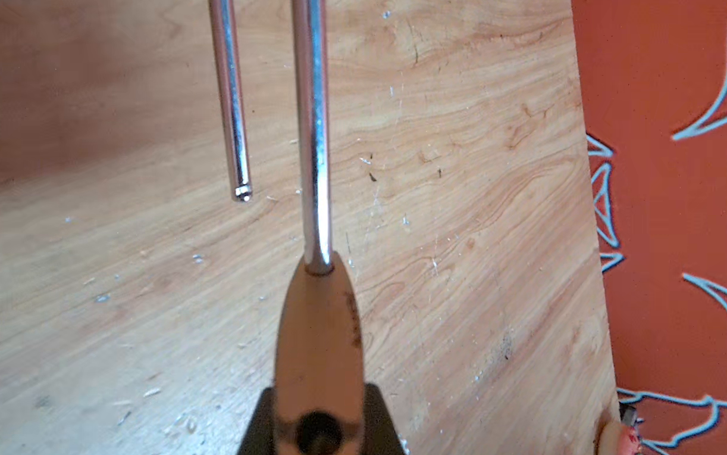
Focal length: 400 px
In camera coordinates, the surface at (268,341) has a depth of 0.193 metres.
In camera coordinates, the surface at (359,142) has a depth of 0.226 metres.
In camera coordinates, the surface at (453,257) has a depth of 0.302 metres.
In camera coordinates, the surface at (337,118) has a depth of 0.214 metres.
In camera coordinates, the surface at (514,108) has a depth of 0.360 metres.
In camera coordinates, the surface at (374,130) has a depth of 0.235 metres.
